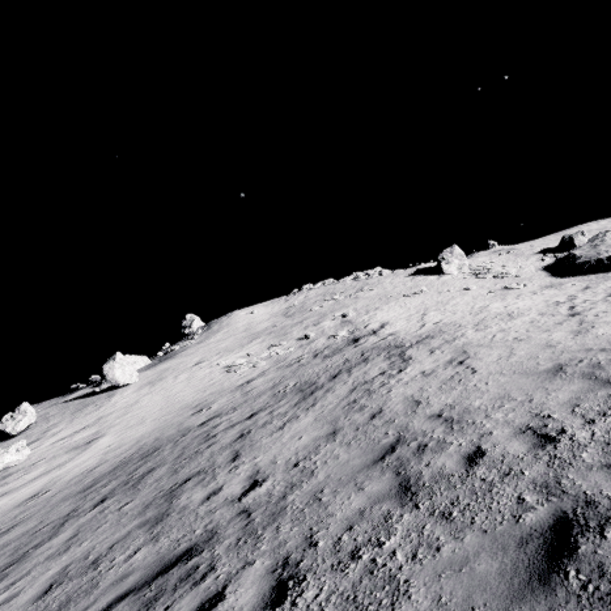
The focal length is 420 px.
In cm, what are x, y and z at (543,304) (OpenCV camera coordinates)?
(1195, 1, 2009)

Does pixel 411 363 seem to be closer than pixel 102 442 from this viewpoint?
Yes

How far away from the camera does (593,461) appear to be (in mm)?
4600

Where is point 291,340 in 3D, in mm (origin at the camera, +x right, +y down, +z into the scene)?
(-1003, 2878, 32170)

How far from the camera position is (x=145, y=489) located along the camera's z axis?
1129cm

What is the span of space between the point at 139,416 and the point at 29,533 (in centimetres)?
1140

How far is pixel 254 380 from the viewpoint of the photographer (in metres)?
23.3

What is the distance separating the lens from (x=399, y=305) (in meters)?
34.9

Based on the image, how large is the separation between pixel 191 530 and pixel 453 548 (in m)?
5.40

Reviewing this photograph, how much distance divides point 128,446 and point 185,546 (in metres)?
11.9

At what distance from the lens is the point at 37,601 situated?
7.56 m

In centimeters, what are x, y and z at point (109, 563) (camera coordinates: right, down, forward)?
(-366, 488, 783)

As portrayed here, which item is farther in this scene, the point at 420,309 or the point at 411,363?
the point at 420,309

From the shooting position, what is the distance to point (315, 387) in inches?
601

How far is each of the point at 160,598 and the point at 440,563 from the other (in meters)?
4.08

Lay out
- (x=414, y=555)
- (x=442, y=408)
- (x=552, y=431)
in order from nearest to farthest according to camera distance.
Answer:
(x=414, y=555), (x=552, y=431), (x=442, y=408)

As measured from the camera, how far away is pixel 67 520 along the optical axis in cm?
1160

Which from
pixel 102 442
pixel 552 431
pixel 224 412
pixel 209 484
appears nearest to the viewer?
pixel 552 431

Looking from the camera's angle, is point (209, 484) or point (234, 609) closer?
point (234, 609)

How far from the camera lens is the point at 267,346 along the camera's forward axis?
3245cm

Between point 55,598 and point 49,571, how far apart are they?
63.8 inches

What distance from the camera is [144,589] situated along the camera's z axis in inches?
244

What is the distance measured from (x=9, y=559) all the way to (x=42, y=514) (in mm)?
2824
